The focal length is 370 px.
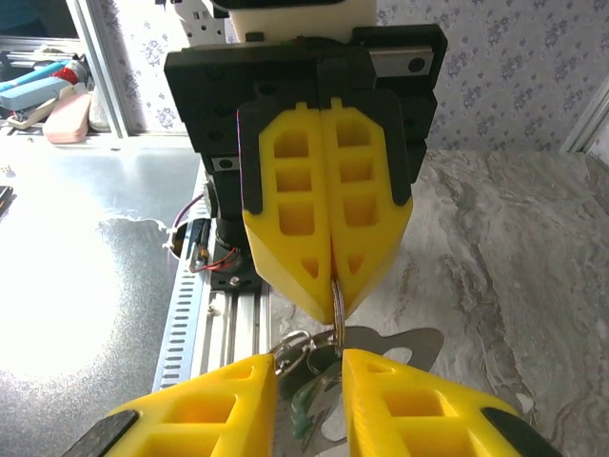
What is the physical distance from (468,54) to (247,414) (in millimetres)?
816

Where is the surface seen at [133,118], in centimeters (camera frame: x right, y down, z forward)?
(-35.3, -22.6, 75.7)

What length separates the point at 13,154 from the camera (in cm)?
69.4

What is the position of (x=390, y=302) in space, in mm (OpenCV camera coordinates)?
(116, 101, 510)

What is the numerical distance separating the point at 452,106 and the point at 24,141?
2.871 feet

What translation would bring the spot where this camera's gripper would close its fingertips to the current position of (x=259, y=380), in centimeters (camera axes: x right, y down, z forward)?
(-1.1, -0.4, -1.8)

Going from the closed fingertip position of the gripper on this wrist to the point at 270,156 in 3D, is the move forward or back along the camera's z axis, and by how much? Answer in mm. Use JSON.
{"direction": "forward", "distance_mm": 19}

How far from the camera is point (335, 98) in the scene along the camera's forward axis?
11.8 cm

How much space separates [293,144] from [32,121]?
0.877 m

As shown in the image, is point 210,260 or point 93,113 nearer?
point 210,260

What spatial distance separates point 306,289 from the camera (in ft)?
0.344

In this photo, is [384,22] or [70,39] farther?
[70,39]

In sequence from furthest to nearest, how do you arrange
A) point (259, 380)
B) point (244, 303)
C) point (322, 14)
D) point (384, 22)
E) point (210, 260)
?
1. point (384, 22)
2. point (210, 260)
3. point (244, 303)
4. point (322, 14)
5. point (259, 380)

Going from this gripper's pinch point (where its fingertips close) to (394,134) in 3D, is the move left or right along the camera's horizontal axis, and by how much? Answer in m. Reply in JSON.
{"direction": "right", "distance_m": 0.026}

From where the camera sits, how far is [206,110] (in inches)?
5.42

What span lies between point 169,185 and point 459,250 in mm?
503

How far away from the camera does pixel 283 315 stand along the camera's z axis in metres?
0.485

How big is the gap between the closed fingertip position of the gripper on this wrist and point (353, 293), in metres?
0.024

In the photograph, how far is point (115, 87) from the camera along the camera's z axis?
2.276 feet

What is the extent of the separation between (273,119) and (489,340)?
472 mm

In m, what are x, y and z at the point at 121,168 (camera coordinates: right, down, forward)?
(-0.341, -0.111, 0.683)

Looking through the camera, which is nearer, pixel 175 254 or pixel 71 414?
pixel 71 414

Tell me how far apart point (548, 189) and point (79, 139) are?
0.927 metres

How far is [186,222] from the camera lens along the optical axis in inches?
23.53

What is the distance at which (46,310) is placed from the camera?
47.1 cm

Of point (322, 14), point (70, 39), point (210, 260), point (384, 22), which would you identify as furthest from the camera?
point (70, 39)

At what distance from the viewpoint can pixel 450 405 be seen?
0.065m
